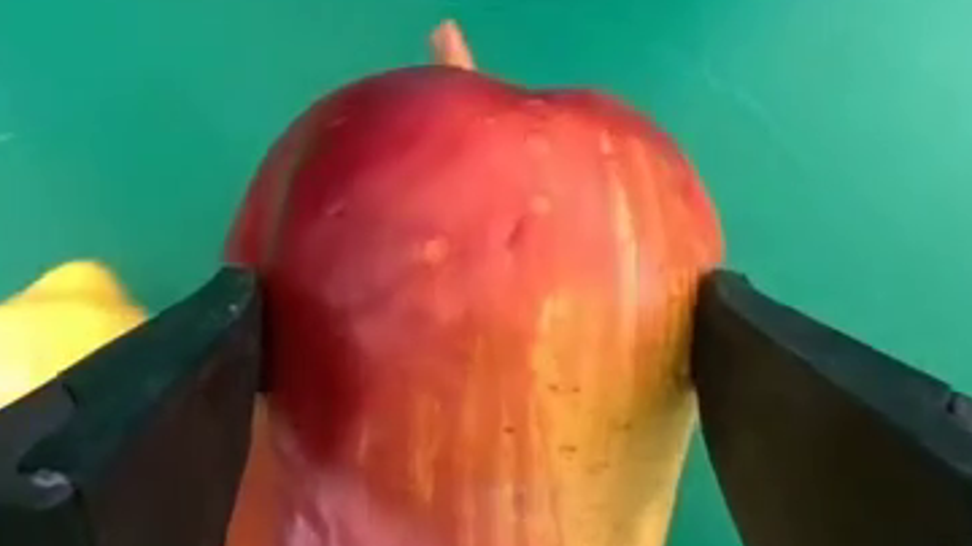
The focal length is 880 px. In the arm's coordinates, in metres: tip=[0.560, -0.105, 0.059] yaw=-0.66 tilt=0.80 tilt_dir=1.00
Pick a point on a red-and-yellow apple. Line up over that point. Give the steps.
Red-and-yellow apple: pixel (479, 336)
Where the gripper would land: (485, 305)
Error right in the picture ≈ -0.001 m
Error up in the picture ≈ -0.006 m
Picture right, in the arm's axes = (cos(yaw), sin(yaw)) = (cos(-0.66), sin(-0.66)) = (0.790, -0.613)
Picture up, in the arm's axes = (-sin(yaw), cos(yaw)) = (0.613, 0.790)
Move = error right · picture right + error up · picture up = -0.001 · (0.790, -0.613) + (-0.006) · (0.613, 0.790) = (-0.004, -0.004) m
New position = tip + move = (0.560, -0.105) + (-0.004, -0.004) = (0.556, -0.109) m
Distance to move = √((-0.004)² + (-0.004)²) = 0.006 m
Lined up before the move (within 0.02 m)? 0.006 < 0.02, so yes
